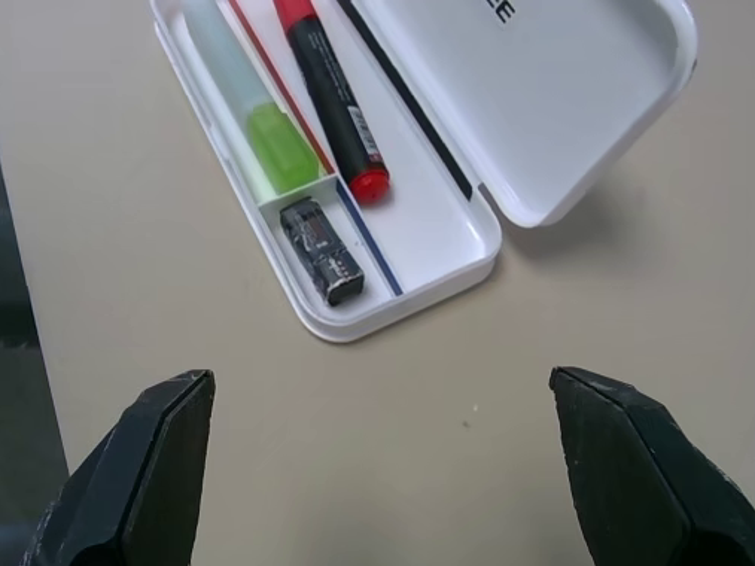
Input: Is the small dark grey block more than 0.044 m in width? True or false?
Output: false
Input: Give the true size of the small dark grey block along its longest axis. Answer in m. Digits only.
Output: 0.046
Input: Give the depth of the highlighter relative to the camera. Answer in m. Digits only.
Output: 0.261
